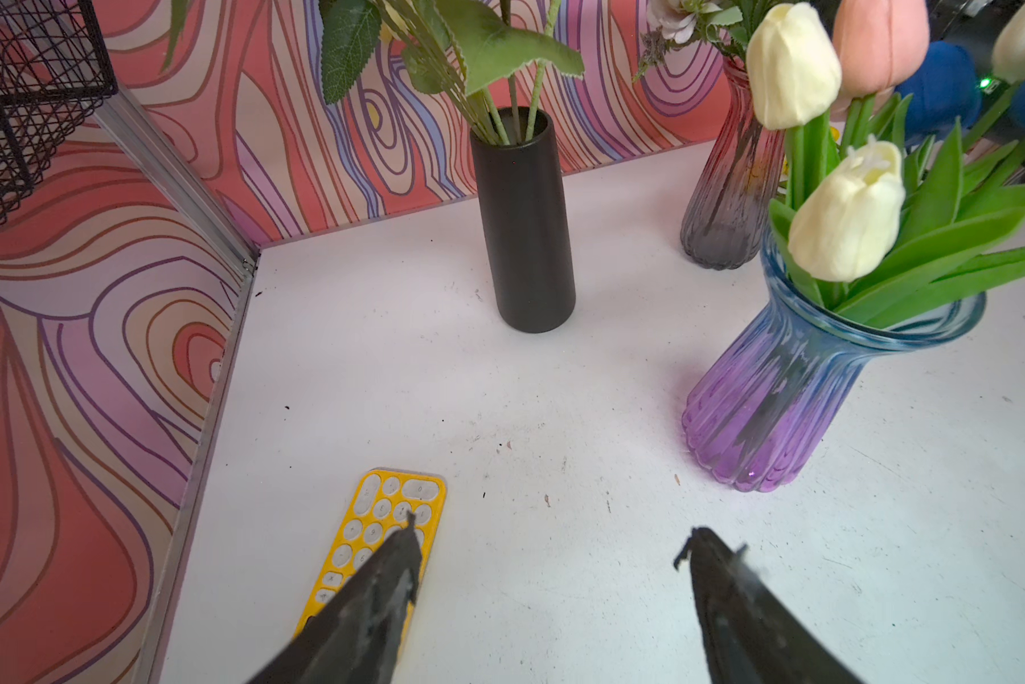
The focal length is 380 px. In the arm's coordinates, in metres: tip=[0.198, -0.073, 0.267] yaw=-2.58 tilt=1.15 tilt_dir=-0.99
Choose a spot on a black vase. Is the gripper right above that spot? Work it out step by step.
Black vase: at (518, 172)
Where the gripper would land: (562, 630)
Gap right in the picture: about -0.027 m
Gap up in the picture: about 0.273 m
Picture right, in the arm's axes = (cos(yaw), sin(yaw)) = (cos(-2.58), sin(-2.58)) = (-0.846, -0.533)
Picture up, in the arm's axes = (-sin(yaw), cos(yaw)) = (0.533, -0.846)
Move = gap right * picture right + gap up * picture up = -0.027 * (-0.846, -0.533) + 0.273 * (0.533, -0.846) = (0.168, -0.217) m
Goal = tip + move = (0.198, -0.073) + (0.168, -0.217) = (0.366, -0.290) m
Distance to move = sqrt(0.168^2 + (-0.217)^2) = 0.274 m
Lined up (within 0.02 m)? 0.274 >= 0.02, so no
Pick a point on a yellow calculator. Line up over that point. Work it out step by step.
Yellow calculator: at (393, 492)
Where the gripper would land: (562, 630)
Gap right in the picture: about -0.157 m
Gap up in the picture: about 0.099 m
Picture right, in the arm's axes = (cos(yaw), sin(yaw)) = (cos(-2.58), sin(-2.58)) = (-0.846, -0.533)
Picture up, in the arm's axes = (-sin(yaw), cos(yaw)) = (0.533, -0.846)
Move = gap right * picture right + gap up * picture up = -0.157 * (-0.846, -0.533) + 0.099 * (0.533, -0.846) = (0.186, 0.000) m
Goal = tip + move = (0.198, -0.073) + (0.186, 0.000) = (0.384, -0.073) m
Distance to move = sqrt(0.186^2 + 0.000^2) = 0.186 m
Already lined up (within 0.02 m)? 0.186 >= 0.02, so no
